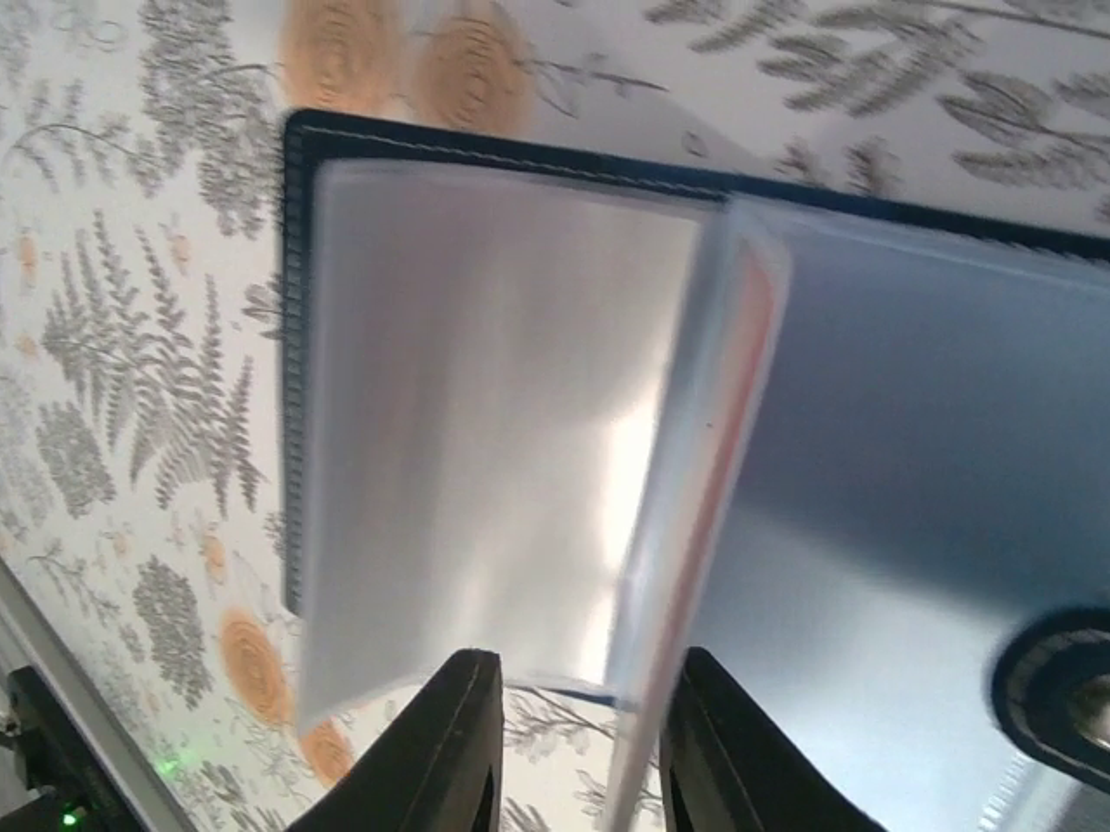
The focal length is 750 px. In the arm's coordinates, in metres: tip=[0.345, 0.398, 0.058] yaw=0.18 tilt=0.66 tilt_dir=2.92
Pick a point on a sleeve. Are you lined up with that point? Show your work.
Sleeve: at (711, 467)
Spot straight below the gripper: (733, 580)
Error right in the image ≈ -0.005 m
Error up in the image ≈ 0.019 m
Image right, in the arm's axes = (cos(yaw), sin(yaw)) = (cos(0.18), sin(0.18)) = (0.984, 0.179)
Image up, in the arm's axes = (-sin(yaw), cos(yaw)) = (-0.179, 0.984)
Move = error right × image right + error up × image up = -0.005 × (0.984, 0.179) + 0.019 × (-0.179, 0.984) = (-0.008, 0.018) m
Target = tip + move = (0.345, 0.398) + (-0.008, 0.018) = (0.337, 0.416) m
Distance to move = √((-0.008)² + 0.018²) = 0.01970 m
Lined up (within 0.02 m)? 0.01970 < 0.02, so yes
